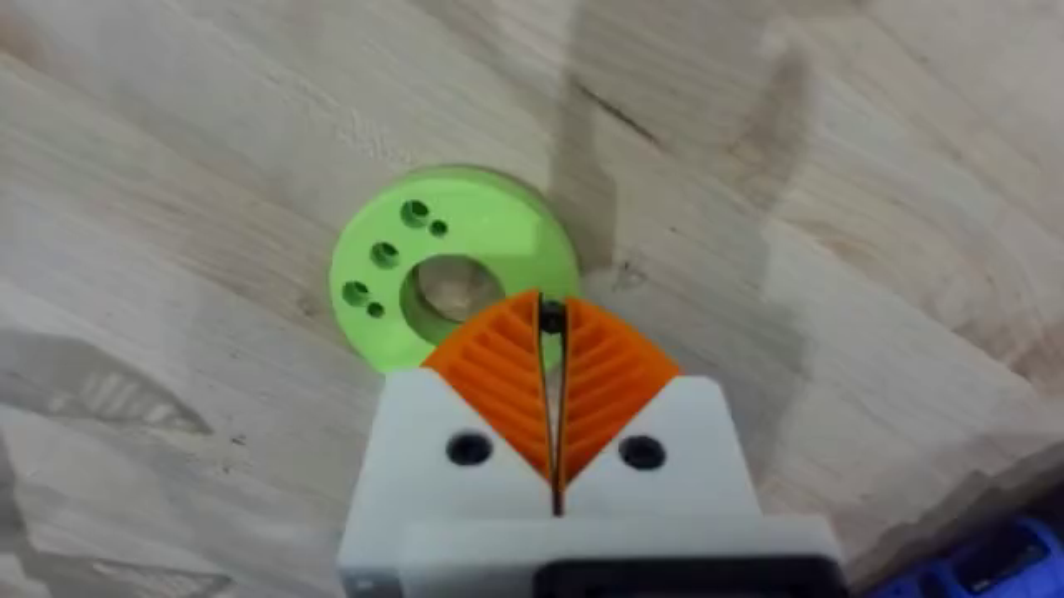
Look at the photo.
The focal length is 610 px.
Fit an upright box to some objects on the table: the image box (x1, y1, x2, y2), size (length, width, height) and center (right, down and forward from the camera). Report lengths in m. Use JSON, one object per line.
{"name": "green plastic ring", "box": [329, 166, 580, 372], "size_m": [0.087, 0.060, 0.020], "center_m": [-0.032, -0.016, 0.215]}

